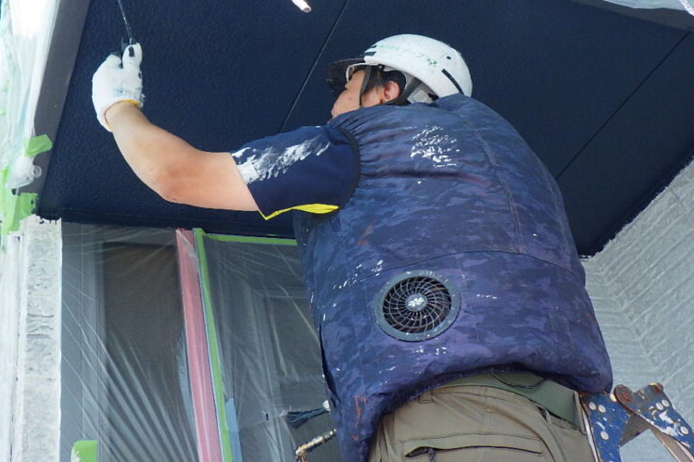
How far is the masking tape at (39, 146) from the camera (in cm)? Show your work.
Edge pixels: (24, 146), (52, 146)
True size: about 6.2 cm
Apparent size = 52 - 24 = 28 px
Focal length: about 770 px
Distance from the camera = focal length * true size / apparent size = 770 * 6.2 / 28 = 170.5 cm
